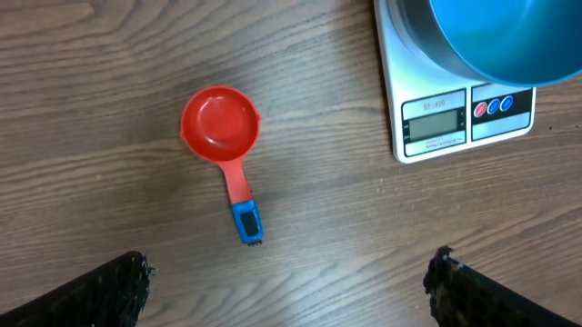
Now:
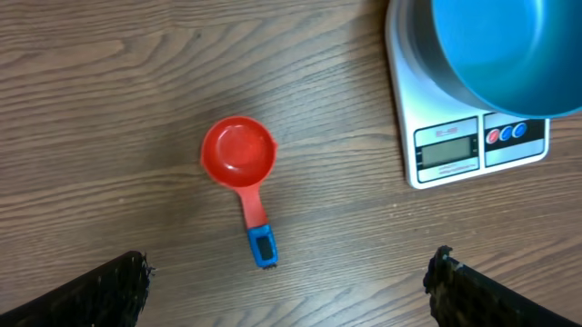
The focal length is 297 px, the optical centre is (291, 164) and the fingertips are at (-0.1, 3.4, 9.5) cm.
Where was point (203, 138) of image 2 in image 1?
[182, 110]
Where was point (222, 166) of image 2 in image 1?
[203, 140]
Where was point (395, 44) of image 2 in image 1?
[384, 13]
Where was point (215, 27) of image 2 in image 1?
out of view
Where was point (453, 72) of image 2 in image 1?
[445, 41]
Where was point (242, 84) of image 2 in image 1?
[223, 53]
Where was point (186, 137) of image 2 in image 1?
[165, 110]
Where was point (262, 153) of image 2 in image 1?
[245, 126]
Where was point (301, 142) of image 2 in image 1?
[286, 115]
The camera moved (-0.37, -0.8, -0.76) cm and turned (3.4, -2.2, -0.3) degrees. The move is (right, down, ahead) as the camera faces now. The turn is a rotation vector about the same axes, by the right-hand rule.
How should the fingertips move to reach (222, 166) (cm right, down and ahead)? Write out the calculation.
Match in image 1: (203, 140)
Lens distortion: small
Corrected for the turn = (203, 140) rotated by (-3.4, 2.2, 0.3) degrees = (216, 157)
Parallax in y = 157 - 166 = -9 px, too small to triangulate
Estimated depth ≈ 27.7 cm
Right of the camera = (x - centre x) * depth / focal length = (222 - 291) * 27.7 / 297 = -6.4 cm
Down from the camera = (y - centre y) * depth / focal length = (166 - 164) * 27.7 / 297 = 0.2 cm
From the fingertips = (right, down, depth) - fingertips = (-6.4, 0.2, 27.7) - (-0.1, 3.4, 9.5) = (-6.3, -3.2, 18.2) cm
Between the fingers? no
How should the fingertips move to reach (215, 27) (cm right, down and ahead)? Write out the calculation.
Match in image 1: out of view, so can't triangulate
Estimated depth ≈ 27.3 cm
Right of the camera = (x - centre x) * depth / focal length = (215 - 291) * 27.3 / 297 = -7.0 cm
Down from the camera = (y - centre y) * depth / focal length = (27 - 164) * 27.3 / 297 = -12.6 cm
From the fingertips = (right, down, depth) - fingertips = (-7.0, -12.6, 27.3) - (-0.1, 3.4, 9.5) = (-6.9, -16.0, 17.8) cm
Between the fingers? no
